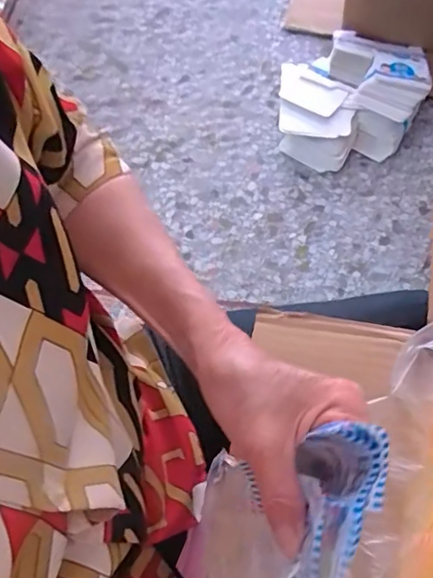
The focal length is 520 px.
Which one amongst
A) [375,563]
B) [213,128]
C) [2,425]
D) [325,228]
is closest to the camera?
[2,425]

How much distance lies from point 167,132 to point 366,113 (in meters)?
0.520

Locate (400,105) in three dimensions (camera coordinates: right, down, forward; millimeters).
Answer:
(442, -424, 1207)

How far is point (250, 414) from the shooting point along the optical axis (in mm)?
259

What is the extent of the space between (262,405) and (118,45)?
153.4 cm

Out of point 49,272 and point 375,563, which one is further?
point 375,563

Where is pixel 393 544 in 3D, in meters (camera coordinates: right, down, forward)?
(0.118, 0.171, 0.314)

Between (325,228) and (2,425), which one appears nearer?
(2,425)

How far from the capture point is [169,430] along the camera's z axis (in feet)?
1.474

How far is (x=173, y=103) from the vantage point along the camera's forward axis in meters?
1.482

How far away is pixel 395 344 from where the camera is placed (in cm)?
37.7

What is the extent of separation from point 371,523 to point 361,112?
1.126 m

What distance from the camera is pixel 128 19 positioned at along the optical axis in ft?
5.297

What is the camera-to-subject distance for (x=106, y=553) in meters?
0.314

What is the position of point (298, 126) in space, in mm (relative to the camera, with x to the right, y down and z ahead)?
(210, -378, 1262)

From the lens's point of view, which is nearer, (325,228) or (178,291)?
(178,291)

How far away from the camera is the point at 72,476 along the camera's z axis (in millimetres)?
283

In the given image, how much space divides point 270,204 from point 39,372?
107.7 cm

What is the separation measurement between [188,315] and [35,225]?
96 millimetres

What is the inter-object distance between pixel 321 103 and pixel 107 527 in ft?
4.042

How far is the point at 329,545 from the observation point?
0.700ft

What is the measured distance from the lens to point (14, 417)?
9.69 inches

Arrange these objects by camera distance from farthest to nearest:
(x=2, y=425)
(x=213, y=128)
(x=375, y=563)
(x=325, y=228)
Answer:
(x=213, y=128)
(x=325, y=228)
(x=375, y=563)
(x=2, y=425)
